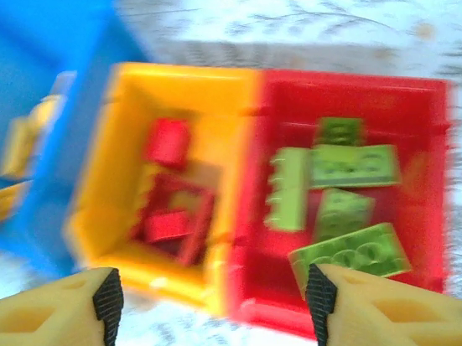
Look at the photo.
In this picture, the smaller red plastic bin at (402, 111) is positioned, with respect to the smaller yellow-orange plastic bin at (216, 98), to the right.
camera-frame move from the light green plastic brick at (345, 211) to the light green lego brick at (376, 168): 2.6 centimeters to the right, 3.2 centimeters up and 0.4 centimeters forward
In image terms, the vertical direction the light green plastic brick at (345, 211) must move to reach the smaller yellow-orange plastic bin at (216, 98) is up.
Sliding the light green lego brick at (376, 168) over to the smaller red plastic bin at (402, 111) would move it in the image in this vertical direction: up.
